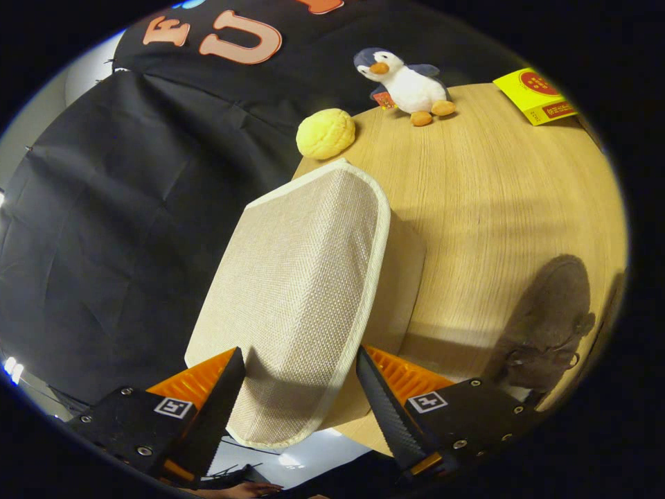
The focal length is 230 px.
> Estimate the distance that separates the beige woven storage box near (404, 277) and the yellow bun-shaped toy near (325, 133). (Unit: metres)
About 0.440 m, straight-line.
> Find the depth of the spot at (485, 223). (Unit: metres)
About 0.234 m from the camera.
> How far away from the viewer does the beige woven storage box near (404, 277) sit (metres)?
Maybe 0.215 m.
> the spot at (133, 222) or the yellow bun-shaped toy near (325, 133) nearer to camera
The yellow bun-shaped toy near (325, 133) is closer.
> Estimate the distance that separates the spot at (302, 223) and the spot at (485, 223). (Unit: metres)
Close to 0.226 m.
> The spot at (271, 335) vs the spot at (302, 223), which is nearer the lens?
The spot at (271, 335) is in front.
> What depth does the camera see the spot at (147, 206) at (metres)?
Estimated at 0.664 m.
